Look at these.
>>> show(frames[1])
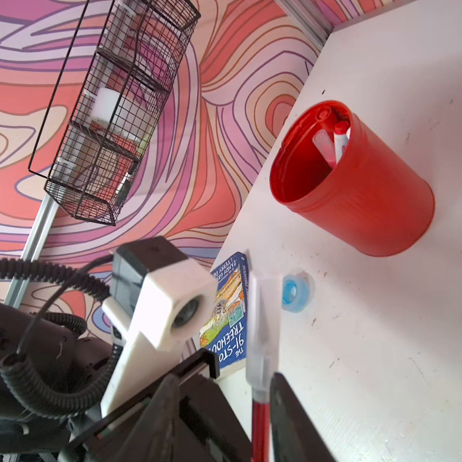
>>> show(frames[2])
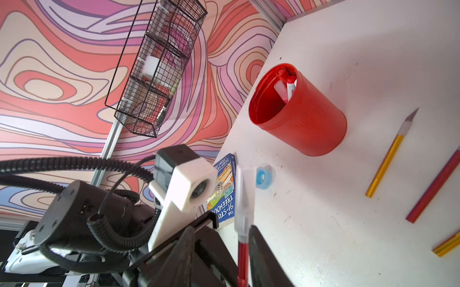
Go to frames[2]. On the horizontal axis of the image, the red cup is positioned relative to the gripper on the right.
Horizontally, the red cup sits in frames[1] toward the right.
